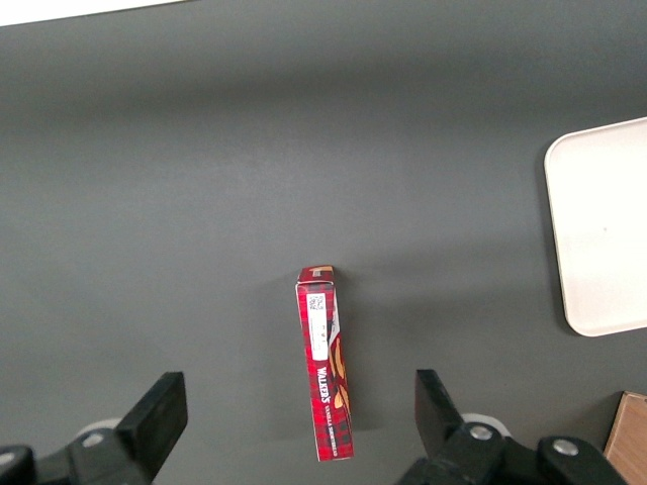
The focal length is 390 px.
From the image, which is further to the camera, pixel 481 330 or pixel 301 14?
pixel 481 330

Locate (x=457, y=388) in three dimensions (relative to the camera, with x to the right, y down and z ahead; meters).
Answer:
(0.181, 0.195, 0.540)

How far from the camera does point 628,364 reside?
527 millimetres

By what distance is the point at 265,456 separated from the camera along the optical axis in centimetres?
56.4

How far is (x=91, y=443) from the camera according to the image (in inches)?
3.99

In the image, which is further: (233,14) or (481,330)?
(481,330)

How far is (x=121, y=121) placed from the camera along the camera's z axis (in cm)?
50.6

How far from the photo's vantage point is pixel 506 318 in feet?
1.721

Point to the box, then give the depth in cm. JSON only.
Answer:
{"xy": [329, 369], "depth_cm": 41.8}

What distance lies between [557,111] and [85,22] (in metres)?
0.604

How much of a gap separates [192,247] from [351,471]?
1.282 ft

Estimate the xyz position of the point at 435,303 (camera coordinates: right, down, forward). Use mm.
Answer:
(146, 75, 525)

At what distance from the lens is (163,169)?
51.3 cm

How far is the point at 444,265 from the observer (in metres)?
0.518

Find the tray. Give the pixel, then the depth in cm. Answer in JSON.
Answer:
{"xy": [602, 232], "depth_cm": 50.3}

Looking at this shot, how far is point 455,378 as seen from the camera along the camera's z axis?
1.766ft

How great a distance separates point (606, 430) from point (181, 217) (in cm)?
65.2

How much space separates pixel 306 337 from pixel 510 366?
12.09 inches
